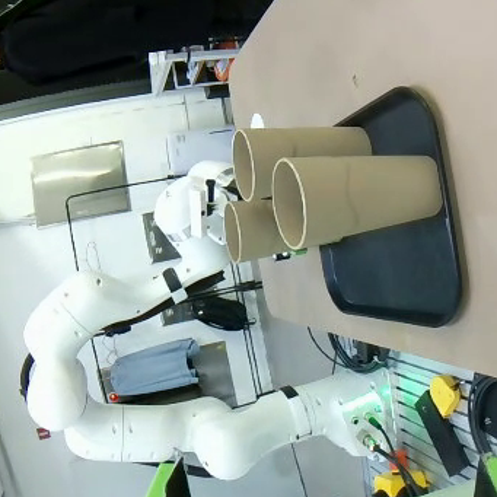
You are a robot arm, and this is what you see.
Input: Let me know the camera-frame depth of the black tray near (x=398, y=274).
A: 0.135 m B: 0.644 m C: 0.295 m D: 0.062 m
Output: B
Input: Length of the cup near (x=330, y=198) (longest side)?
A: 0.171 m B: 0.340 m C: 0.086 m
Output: A
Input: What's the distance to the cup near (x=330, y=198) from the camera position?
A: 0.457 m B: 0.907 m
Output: A
